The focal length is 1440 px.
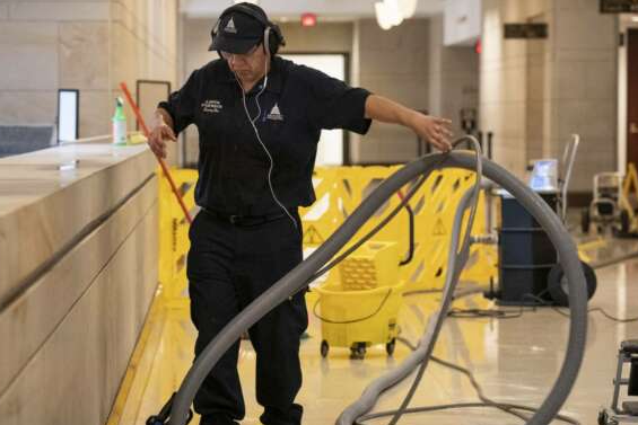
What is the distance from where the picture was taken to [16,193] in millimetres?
3619

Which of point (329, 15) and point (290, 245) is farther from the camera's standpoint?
point (329, 15)

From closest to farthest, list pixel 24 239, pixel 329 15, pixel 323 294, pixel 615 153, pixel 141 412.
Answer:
pixel 24 239 < pixel 141 412 < pixel 323 294 < pixel 615 153 < pixel 329 15

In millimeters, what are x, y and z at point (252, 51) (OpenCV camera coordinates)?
(-242, -586, 5226)

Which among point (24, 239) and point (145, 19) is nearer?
point (24, 239)

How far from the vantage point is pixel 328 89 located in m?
5.39

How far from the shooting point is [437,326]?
4.58 metres

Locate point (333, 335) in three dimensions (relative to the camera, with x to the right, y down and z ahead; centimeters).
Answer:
(8, 69, 817)

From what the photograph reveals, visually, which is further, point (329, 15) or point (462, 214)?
point (329, 15)

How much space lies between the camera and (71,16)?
11871mm

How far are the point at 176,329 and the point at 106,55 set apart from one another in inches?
138

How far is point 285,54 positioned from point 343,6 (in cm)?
589

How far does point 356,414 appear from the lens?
6.19m

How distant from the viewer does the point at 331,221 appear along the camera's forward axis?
479 inches

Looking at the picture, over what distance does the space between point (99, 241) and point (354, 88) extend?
111 cm

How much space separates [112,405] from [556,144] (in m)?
17.1

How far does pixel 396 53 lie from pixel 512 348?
104 feet

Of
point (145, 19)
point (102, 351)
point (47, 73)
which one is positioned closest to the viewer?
point (102, 351)

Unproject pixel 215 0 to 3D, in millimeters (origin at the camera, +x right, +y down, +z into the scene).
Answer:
(-2418, -4948, 33487)

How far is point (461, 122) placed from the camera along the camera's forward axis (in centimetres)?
3312

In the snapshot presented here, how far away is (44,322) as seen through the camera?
354cm

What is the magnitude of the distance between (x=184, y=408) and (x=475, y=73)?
32.1 metres

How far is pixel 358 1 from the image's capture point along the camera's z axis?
3394 centimetres
